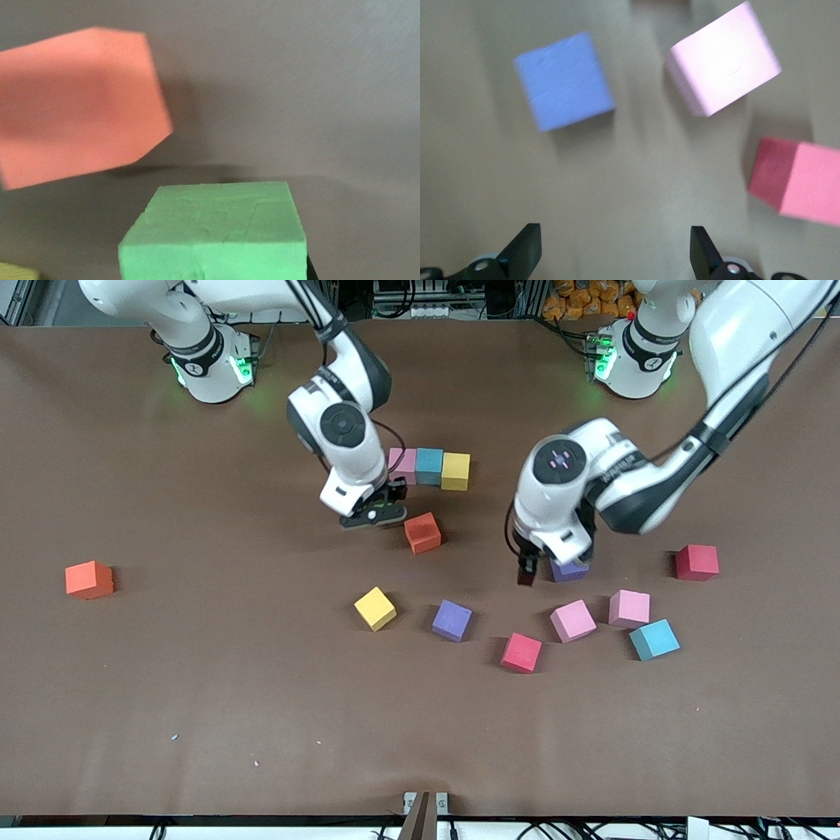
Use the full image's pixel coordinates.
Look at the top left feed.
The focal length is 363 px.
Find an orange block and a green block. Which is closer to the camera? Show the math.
Orange block: pixel (69, 118), depth ≈ 15.0 cm
Green block: pixel (215, 263), depth ≈ 10.7 cm
Compare the depths: 10.7 < 15.0
Answer: green block
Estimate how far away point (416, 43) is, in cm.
19.3
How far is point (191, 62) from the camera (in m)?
0.201
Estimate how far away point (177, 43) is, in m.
0.199
